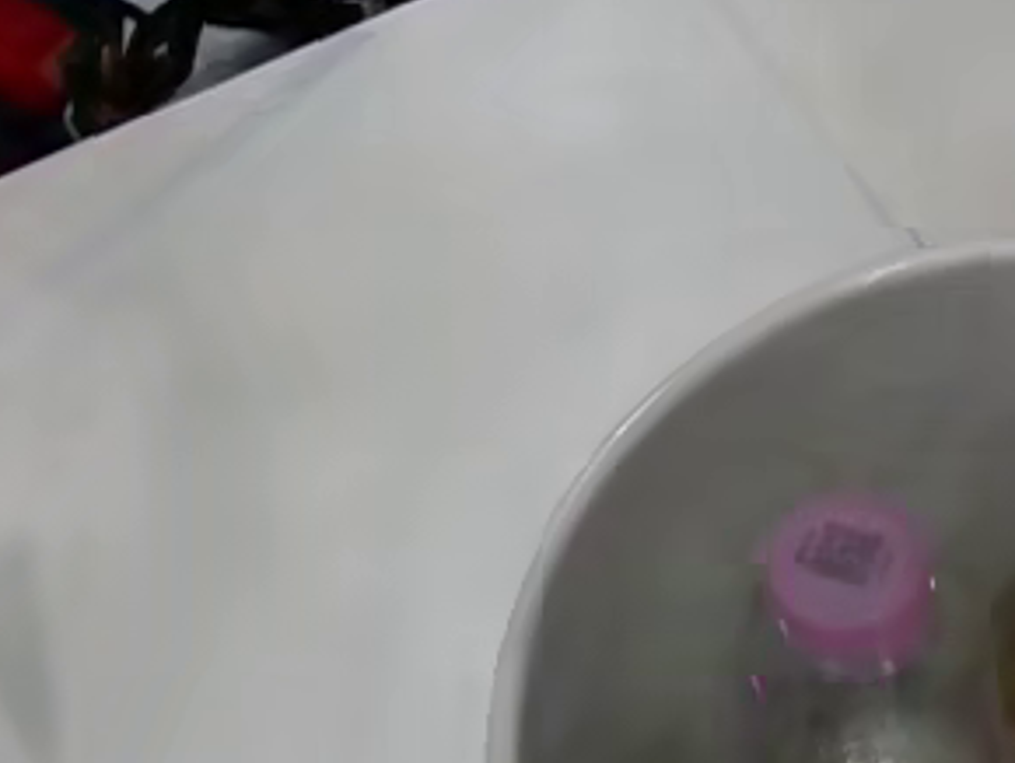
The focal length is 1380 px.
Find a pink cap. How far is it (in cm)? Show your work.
Position in the image: (852, 579)
Opposite edges: (848, 495), (848, 663)
Apparent span = 663 - 495 = 168 px
True span ≈ 3.5 cm
Distance from the camera = focal length · true span / apparent span = 1380 · 3.5 / 168 = 28.8 cm
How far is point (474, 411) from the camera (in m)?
0.600
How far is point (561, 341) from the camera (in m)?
0.611
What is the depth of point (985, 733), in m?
0.309
